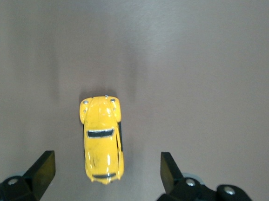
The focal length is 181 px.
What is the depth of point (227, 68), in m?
0.22
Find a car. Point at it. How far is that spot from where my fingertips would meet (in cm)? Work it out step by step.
Where the fingertips would meet: at (109, 155), depth: about 16.4 cm
Car: at (102, 139), depth: about 19.2 cm
Ahead = object depth - fingertip depth = 19.2 - 16.4 = 2.8 cm
Right of the fingertips: about -0.9 cm
Down from the fingertips: about -0.8 cm
Distance = sqrt(ahead^2 + right^2 + down^2) = sqrt(2.8^2 + (-0.9)^2 + (-0.8)^2) = 3.0 cm
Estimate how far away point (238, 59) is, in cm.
22.3
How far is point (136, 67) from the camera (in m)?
0.22
